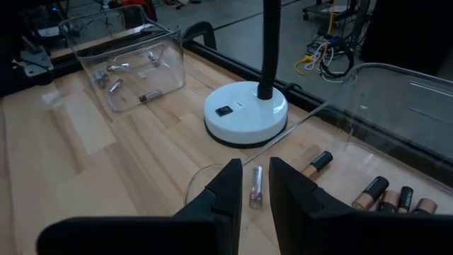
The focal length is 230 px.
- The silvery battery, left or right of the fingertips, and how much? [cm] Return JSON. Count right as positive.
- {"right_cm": 1.9}
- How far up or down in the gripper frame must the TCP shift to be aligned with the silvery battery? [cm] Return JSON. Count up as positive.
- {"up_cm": -9.5}
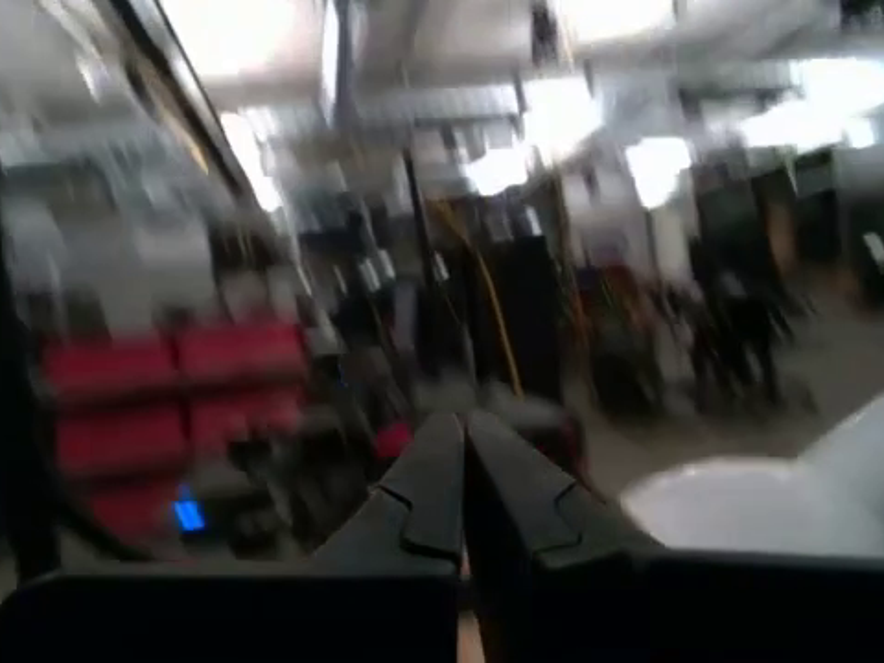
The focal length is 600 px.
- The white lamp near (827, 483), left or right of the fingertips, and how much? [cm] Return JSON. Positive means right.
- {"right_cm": 18.5}
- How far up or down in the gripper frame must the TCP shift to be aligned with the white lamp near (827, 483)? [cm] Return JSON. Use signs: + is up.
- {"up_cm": -10.0}
